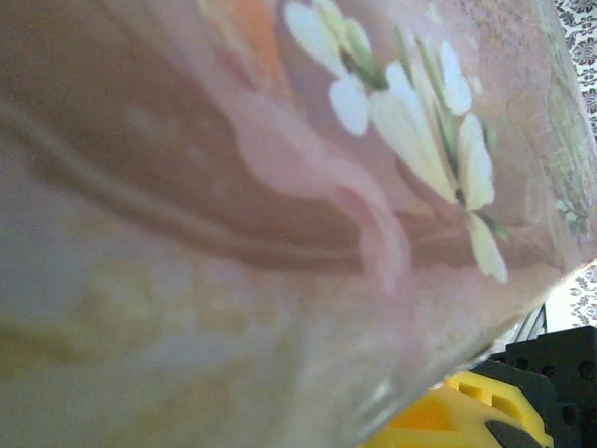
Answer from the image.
Camera-to-point (448, 429) range?
A: 0.062 m B: 0.034 m C: 0.018 m
A
How distant is point (562, 372) from point (434, 409)?
A: 0.050 m B: 0.221 m C: 0.465 m D: 0.105 m
D
does point (434, 409) sit further than 0.034 m away from the lens
A: No B: Yes
B
What's the depth of point (408, 431) in this frame?
A: 0.060 m B: 0.031 m C: 0.224 m D: 0.115 m
A
